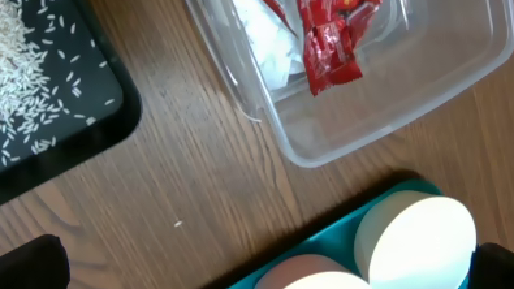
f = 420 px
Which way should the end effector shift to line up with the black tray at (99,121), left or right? Left
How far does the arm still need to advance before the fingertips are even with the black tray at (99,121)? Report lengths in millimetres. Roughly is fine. ~195 millimeters
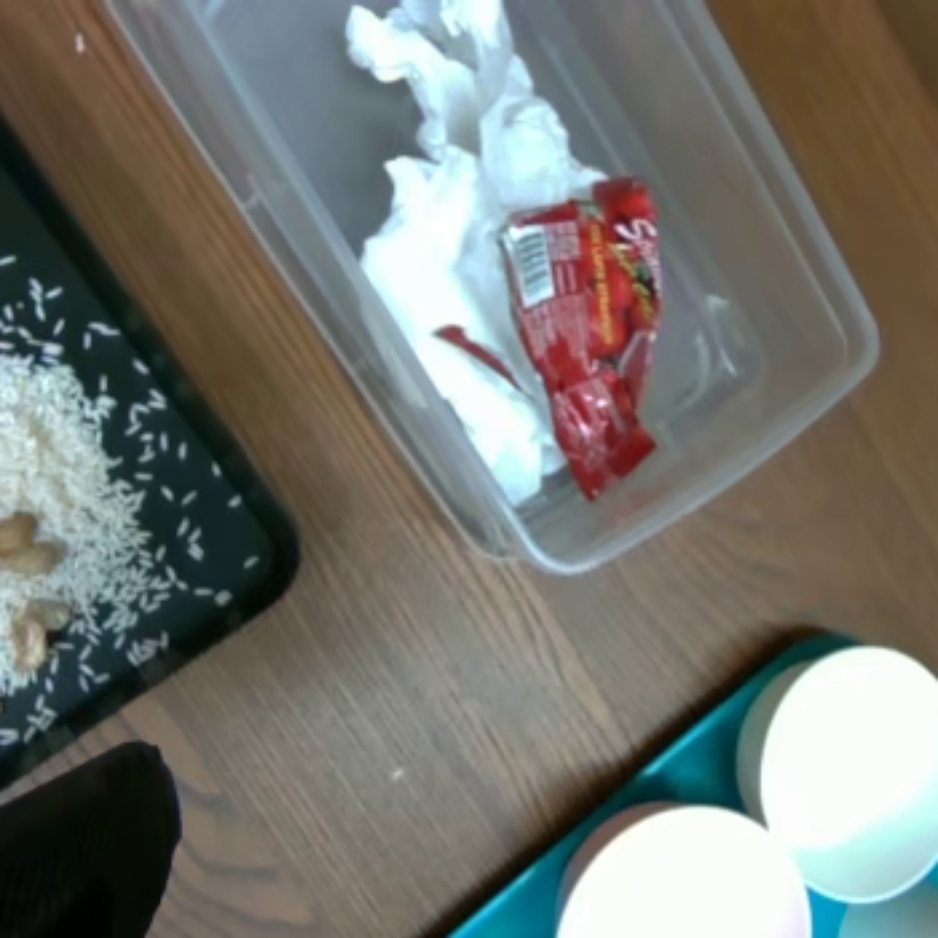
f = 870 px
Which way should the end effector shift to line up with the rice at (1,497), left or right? Left
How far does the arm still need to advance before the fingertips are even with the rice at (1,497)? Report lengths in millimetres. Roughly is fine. ~225 millimeters
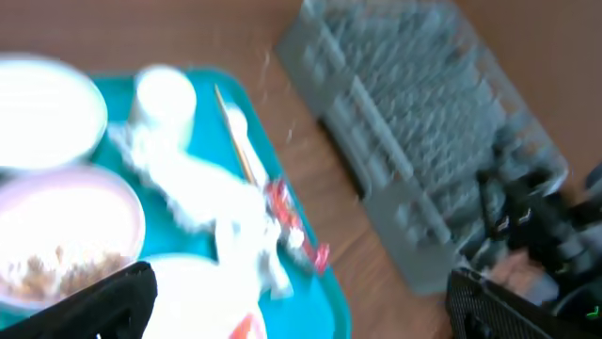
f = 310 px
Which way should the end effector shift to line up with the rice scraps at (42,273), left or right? Left
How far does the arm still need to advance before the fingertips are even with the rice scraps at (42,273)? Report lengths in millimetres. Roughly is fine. ~115 millimeters
